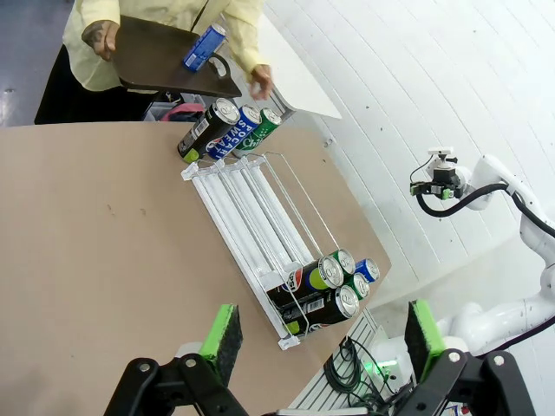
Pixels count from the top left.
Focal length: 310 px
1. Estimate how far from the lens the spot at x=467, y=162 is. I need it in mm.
1610mm
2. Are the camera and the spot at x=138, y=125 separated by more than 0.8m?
no
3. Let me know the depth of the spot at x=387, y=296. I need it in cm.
207.4cm
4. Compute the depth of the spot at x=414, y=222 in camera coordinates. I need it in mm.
1877mm
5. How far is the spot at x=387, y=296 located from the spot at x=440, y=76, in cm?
150.9cm
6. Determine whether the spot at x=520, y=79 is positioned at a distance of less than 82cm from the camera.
no
